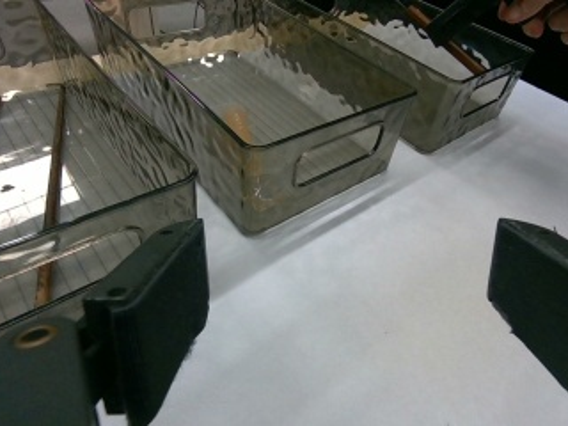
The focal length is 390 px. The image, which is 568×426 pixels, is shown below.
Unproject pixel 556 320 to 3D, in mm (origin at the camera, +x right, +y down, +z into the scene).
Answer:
(56, 22, 73)

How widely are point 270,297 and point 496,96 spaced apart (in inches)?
12.51

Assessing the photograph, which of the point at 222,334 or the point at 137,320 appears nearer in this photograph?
the point at 137,320

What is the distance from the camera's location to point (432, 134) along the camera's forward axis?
344mm

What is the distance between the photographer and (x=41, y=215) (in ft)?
0.866

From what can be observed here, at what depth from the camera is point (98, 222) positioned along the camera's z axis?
173mm

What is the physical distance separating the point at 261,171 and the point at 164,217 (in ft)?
0.200

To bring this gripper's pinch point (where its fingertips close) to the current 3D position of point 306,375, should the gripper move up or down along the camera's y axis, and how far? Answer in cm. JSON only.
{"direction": "down", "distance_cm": 7.9}

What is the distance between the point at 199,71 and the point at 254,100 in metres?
0.079

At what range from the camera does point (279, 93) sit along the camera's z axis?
408mm

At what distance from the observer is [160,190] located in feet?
0.609

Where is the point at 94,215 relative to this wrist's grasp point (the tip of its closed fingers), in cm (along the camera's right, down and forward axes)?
(-10.0, -0.6, 5.9)

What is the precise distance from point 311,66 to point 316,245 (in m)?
0.190

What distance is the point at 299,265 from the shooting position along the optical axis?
0.838 feet

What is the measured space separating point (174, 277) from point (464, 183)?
31.7 cm

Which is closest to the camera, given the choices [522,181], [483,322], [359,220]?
[483,322]

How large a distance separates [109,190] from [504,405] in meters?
0.285

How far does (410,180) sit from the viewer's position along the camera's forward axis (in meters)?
0.329

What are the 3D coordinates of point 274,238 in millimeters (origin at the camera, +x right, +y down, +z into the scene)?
(-6, 18, 270)

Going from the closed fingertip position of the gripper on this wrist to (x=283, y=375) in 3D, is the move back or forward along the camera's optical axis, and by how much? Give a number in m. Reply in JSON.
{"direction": "forward", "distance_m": 0.092}

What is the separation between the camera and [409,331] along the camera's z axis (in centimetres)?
22.7

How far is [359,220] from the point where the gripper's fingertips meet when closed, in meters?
0.181

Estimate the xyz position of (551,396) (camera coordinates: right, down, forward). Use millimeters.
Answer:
(151, 104, 204)

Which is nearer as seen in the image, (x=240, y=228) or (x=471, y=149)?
(x=240, y=228)

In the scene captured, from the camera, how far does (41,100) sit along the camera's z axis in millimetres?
355

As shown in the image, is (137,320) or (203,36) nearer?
(137,320)

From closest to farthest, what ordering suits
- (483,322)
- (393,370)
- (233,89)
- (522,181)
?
1. (393,370)
2. (483,322)
3. (522,181)
4. (233,89)
